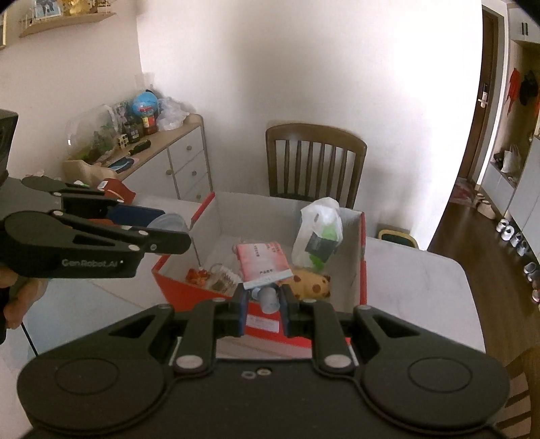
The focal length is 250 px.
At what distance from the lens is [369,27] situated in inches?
26.44

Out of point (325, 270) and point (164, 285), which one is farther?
point (325, 270)

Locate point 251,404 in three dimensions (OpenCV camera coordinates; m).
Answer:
(-0.003, 0.036, 0.043)

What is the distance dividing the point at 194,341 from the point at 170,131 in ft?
3.875

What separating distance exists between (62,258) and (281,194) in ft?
3.907

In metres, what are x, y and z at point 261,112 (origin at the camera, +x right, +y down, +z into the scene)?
(-0.017, -0.533, 1.059)

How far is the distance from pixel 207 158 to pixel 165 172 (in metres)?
0.370

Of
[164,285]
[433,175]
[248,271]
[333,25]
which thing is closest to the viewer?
[248,271]

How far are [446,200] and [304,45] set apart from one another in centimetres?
99.4

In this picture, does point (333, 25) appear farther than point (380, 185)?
No

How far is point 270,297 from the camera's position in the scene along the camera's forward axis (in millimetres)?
132

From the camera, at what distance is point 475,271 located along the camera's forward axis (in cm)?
132.9

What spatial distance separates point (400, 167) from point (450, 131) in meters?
0.307

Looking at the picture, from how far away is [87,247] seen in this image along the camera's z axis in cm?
10.2

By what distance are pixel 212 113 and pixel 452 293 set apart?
1.192m

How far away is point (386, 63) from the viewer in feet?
2.459

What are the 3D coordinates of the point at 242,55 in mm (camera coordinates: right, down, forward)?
(-98, -757, 895)

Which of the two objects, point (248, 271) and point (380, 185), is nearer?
point (248, 271)

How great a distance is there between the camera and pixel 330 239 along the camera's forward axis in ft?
1.208

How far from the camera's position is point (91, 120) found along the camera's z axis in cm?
76.9

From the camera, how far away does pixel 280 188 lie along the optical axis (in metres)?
1.256

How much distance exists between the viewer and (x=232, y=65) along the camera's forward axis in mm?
936

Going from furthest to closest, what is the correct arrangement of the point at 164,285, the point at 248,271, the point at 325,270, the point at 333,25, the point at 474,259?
the point at 474,259 → the point at 333,25 → the point at 325,270 → the point at 164,285 → the point at 248,271
